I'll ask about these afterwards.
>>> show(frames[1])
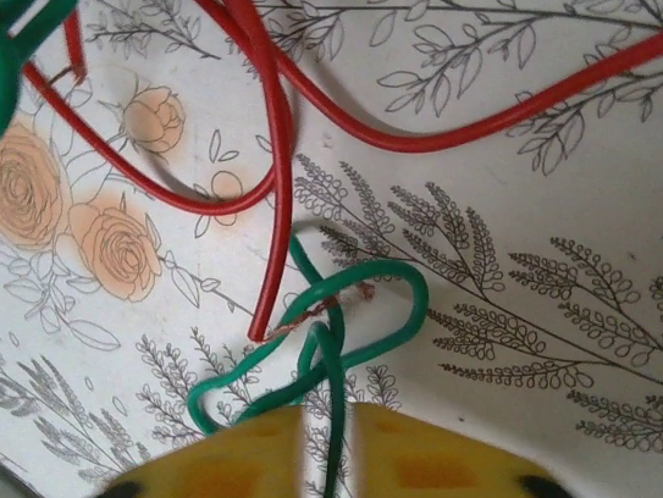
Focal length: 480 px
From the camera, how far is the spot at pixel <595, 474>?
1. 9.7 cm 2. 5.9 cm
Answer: 1
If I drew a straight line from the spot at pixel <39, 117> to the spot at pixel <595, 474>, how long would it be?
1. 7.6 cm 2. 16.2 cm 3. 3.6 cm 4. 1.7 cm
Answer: 2
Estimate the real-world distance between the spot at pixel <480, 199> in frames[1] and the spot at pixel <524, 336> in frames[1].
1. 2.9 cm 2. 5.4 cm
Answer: 1
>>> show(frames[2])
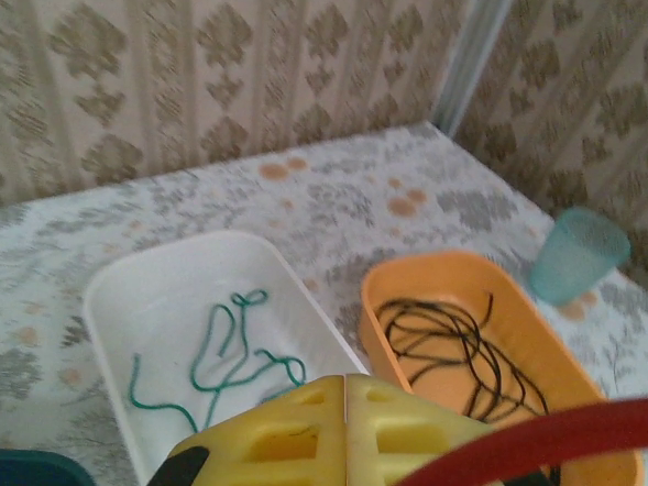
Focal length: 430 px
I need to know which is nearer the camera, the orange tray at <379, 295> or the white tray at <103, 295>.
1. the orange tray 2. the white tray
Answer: 2
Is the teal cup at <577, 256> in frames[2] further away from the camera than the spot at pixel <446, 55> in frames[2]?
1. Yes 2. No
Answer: 2
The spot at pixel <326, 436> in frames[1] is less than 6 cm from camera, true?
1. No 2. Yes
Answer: 1
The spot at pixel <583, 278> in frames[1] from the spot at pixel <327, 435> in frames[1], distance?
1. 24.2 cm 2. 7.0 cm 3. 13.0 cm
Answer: 2
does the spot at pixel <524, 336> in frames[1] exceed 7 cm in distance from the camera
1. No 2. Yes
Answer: 2
